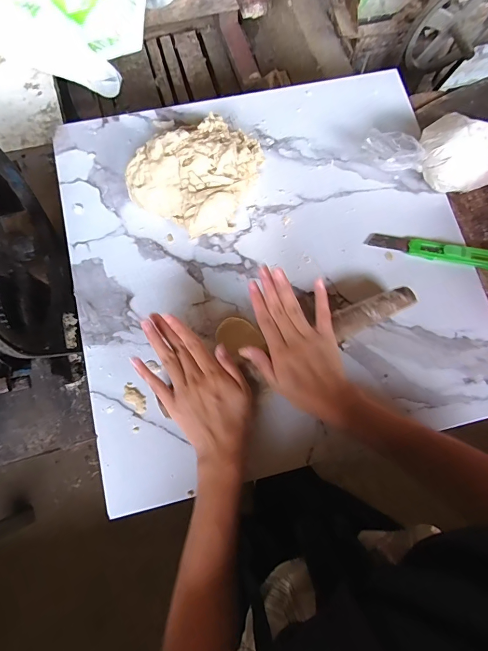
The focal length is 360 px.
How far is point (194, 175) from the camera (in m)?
0.416
